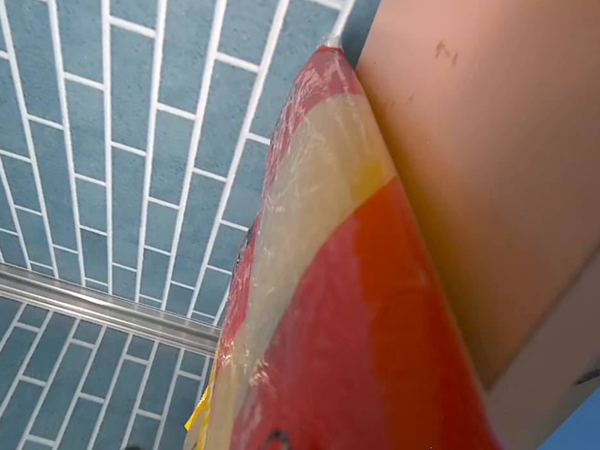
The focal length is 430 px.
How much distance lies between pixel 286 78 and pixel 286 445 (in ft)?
0.974

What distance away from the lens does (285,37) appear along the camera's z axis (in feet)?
1.013

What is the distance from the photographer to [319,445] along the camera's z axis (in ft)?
0.225

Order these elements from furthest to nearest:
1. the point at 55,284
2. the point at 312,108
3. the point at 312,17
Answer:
the point at 55,284
the point at 312,17
the point at 312,108

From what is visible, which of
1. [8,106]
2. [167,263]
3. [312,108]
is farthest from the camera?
[167,263]

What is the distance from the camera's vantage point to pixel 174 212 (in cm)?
46.8

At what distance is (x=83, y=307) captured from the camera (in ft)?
1.999

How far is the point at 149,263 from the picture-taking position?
0.551 meters

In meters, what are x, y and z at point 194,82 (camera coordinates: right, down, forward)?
(-0.086, -0.107, 0.340)

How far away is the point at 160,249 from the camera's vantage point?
1.722 feet

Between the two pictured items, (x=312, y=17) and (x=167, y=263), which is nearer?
(x=312, y=17)

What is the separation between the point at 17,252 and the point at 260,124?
429mm

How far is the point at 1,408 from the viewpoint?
521mm

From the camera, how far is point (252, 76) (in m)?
0.332

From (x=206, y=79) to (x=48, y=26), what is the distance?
12.8cm

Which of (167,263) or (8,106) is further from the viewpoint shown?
(167,263)

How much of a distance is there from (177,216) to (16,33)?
0.224 m

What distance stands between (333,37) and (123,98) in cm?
18.6

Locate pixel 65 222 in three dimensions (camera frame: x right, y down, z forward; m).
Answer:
(-0.290, -0.002, 0.502)

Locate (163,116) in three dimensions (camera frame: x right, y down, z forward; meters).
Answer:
(-0.121, -0.088, 0.367)

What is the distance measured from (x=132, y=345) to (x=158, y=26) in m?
0.467

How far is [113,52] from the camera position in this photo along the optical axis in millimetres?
323

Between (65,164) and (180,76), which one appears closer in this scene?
(180,76)
